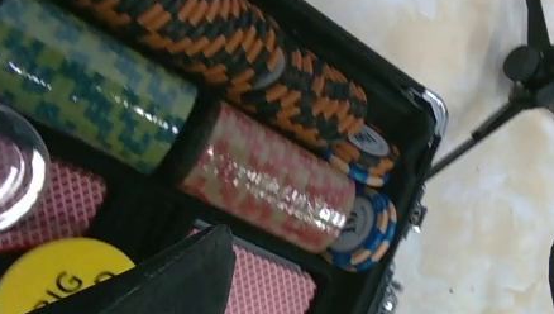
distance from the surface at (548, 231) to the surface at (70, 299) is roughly 0.320 m
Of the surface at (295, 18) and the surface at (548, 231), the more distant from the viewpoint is the surface at (548, 231).
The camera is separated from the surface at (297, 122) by 0.240 m.
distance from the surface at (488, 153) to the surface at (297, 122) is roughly 0.148 m
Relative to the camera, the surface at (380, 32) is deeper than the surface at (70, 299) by 0.196 m.
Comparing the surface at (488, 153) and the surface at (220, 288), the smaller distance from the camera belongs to the surface at (220, 288).
